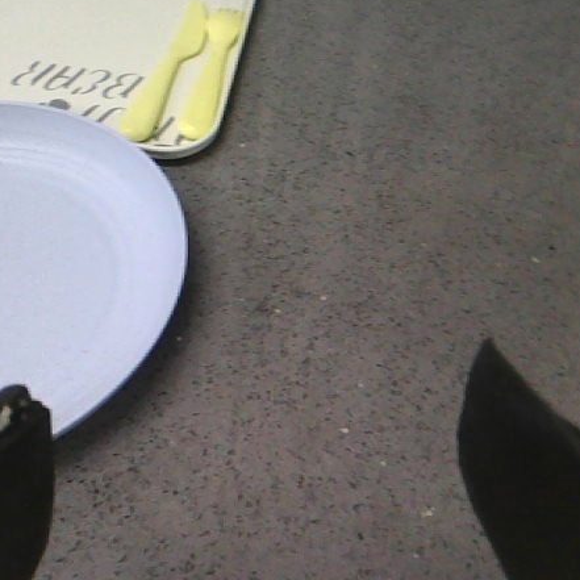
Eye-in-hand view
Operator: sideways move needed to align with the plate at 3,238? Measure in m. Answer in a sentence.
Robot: For the fingers to line up with the plate at 3,238, the hand should shift 0.130 meters left.
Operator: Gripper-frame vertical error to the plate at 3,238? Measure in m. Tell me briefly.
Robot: Move the gripper 0.046 meters down.
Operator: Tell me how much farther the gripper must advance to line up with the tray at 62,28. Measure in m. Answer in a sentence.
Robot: Ignoring sideways offset, the tray at 62,28 is ahead of the fingertips along the gripper's pointing direction by 0.405 meters.
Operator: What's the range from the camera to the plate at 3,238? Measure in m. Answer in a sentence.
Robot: From the viewpoint of this photo, the plate at 3,238 is 0.347 meters away.
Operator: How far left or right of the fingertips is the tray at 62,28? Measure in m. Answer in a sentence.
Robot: I need to move sideways to line up with the tray at 62,28, and the move is 0.135 meters left.
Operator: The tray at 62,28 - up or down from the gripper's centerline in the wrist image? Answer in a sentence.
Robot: In image space, the end effector points at the tray at 62,28 after moving up.
